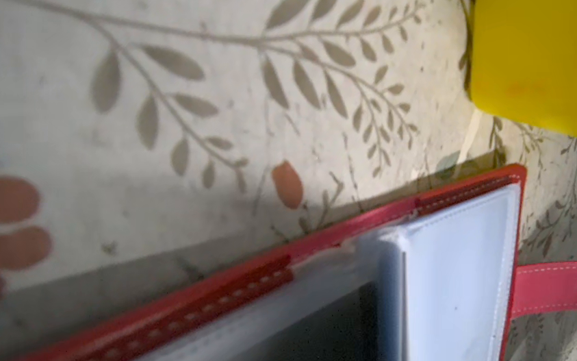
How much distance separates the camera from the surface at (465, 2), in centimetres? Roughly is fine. About 12cm.
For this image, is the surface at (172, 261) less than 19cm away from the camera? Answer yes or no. Yes.
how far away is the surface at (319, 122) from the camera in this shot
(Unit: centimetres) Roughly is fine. About 10cm.
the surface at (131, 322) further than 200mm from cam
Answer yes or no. No.
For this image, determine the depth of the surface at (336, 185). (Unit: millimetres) About 102mm.
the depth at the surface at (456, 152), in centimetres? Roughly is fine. About 13cm.
